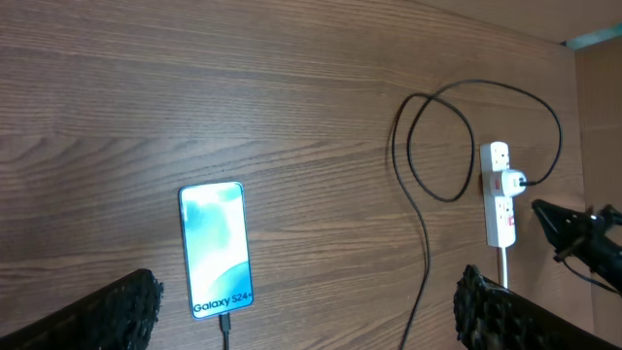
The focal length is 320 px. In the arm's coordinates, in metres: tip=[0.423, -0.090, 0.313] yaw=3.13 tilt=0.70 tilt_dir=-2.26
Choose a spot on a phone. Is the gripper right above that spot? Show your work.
Phone: pixel (210, 202)
Spot straight below the gripper: (186, 220)
Error right in the picture ~ 0.027 m
Error up in the picture ~ 0.021 m
Picture right, in the arm's axes = (cos(yaw), sin(yaw)) = (cos(3.13), sin(3.13)) = (-1.000, 0.012)
Picture up, in the arm's axes = (-sin(yaw), cos(yaw)) = (-0.012, -1.000)
Move = error right * picture right + error up * picture up = 0.027 * (-1.000, 0.012) + 0.021 * (-0.012, -1.000) = (-0.027, -0.021) m
New position = tip + move = (0.423, -0.090) + (-0.027, -0.021) = (0.396, -0.111) m
Distance to move = sqrt((-0.027)**2 + (-0.021)**2) = 0.034 m
Lined up (within 0.02 m)? 0.034 >= 0.02, so no
